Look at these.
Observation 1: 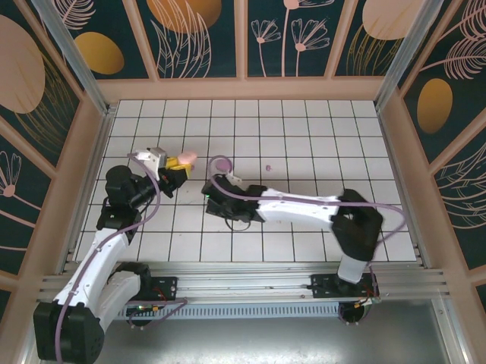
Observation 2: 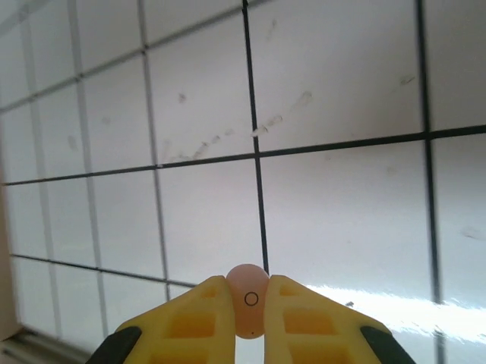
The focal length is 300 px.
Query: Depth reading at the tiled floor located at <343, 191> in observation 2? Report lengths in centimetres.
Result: 17.6 cm
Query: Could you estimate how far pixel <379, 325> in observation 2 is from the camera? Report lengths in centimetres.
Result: 6.3 cm
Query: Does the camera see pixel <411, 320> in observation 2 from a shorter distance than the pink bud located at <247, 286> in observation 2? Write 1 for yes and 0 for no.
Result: 0
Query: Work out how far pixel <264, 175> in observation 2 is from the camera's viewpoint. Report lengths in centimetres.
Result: 20.3 cm
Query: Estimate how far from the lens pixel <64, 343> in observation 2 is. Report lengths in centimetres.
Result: 36.9 cm
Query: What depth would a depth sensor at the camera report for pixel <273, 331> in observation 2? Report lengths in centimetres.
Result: 6.1 cm
